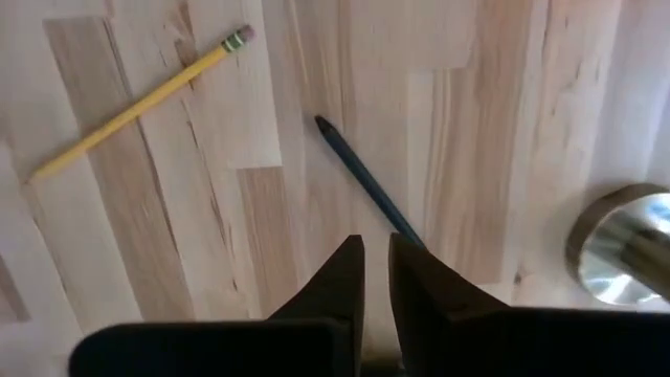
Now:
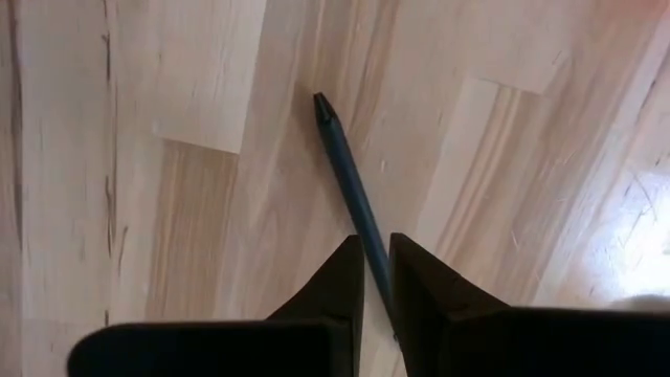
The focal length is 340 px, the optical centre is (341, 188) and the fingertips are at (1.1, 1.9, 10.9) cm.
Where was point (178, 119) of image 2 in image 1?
[241, 155]
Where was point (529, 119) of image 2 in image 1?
[462, 86]
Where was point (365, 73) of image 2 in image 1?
[343, 93]
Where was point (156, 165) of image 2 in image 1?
[236, 186]
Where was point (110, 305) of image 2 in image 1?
[234, 275]
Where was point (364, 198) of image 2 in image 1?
[367, 172]
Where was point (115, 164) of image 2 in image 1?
[213, 192]
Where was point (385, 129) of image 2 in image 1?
[366, 123]
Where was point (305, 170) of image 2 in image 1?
[324, 163]
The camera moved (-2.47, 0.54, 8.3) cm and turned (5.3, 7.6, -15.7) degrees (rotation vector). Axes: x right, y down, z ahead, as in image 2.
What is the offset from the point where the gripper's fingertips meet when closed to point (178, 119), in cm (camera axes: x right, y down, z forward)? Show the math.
Match in image 1: (241, 155)
Lens distortion: small
With the camera's turn undone = (241, 155) rotated by (-5.3, -7.6, 15.7) degrees = (200, 152)
Shift in y = 152 - 119 = 33 px
Pixels from centre = 152 - 188 = -36 px
Depth = (focal length * move down - pixels from centre * move ahead) / shift = (340 * 0.54 - (-36) * 8.3) / 33 = (183.6 - (-298.8)) / 33 = 482.4 / 33 = 14.6 cm
Right of the camera = (x - centre x) * depth / focal length = (178 - 341) * 14.6 / 340 = -7.0 cm
Down from the camera = (y - centre y) * depth / focal length = (119 - 188) * 14.6 / 340 = -3.0 cm
From the fingertips = (right, down, depth) - fingertips = (-7.0, -3.0, 14.6) - (1.1, 1.9, 10.9) = (-8.1, -4.9, 3.7) cm
Between the fingers? no
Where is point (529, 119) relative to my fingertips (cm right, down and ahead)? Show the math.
Match in image 1: (462, 86)
Lens distortion: small
With the camera's turn undone = (462, 86) rotated by (-5.3, -7.6, 15.7) degrees = (429, 151)
Shift in x = 429 - 529 = -100 px
Pixels from centre = 429 - 341 = 88 px
Depth = (focal length * move right - pixels from centre * move ahead) / shift = (340 * (-2.47) - 88 * 8.3) / (-100) = (-839.8 - 730.4) / (-100) = -1570.2 / (-100) = 15.7 cm
Right of the camera = (x - centre x) * depth / focal length = (529 - 341) * 15.7 / 340 = 8.7 cm
Down from the camera = (y - centre y) * depth / focal length = (119 - 188) * 15.7 / 340 = -3.2 cm
From the fingertips = (right, down, depth) - fingertips = (8.7, -3.2, 15.7) - (1.1, 1.9, 10.9) = (7.6, -5.1, 4.8) cm
Between the fingers? no
